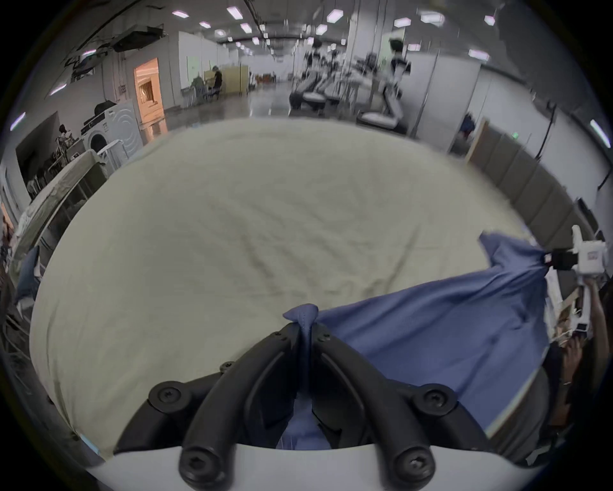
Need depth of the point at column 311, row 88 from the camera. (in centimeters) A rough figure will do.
273 centimeters
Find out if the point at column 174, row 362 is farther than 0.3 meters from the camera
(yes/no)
No
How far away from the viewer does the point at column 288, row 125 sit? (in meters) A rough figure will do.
0.63 meters
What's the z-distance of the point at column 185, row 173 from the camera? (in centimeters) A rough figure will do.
36 centimeters
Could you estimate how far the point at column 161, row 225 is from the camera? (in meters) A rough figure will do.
0.25 meters
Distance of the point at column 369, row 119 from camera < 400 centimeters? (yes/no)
Yes
